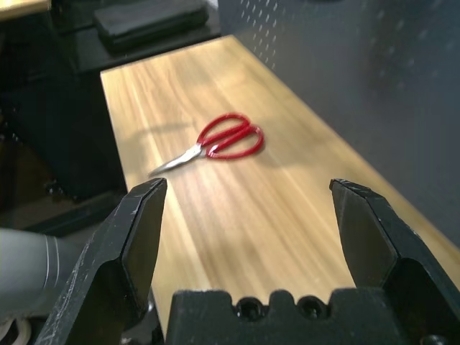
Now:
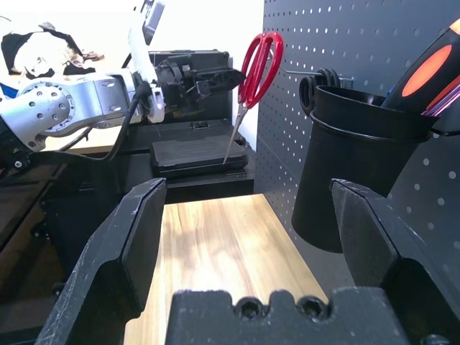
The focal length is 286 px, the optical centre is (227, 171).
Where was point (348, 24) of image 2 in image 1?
out of view
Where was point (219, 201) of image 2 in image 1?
[187, 52]
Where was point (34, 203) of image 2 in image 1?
out of view
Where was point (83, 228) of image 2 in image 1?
[51, 121]
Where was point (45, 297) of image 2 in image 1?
[41, 198]
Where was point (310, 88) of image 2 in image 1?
out of view
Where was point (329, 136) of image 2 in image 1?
out of view
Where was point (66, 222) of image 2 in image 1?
[30, 117]
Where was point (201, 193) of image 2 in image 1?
hidden
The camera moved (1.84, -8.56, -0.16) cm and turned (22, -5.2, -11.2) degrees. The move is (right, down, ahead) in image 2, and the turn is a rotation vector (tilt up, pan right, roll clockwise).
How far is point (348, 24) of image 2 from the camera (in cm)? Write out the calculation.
In image 1: out of view, so can't triangulate
Estimated depth: about 32.4 cm
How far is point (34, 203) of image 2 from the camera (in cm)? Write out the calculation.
In image 1: out of view, so can't triangulate
Estimated depth: about 156.8 cm
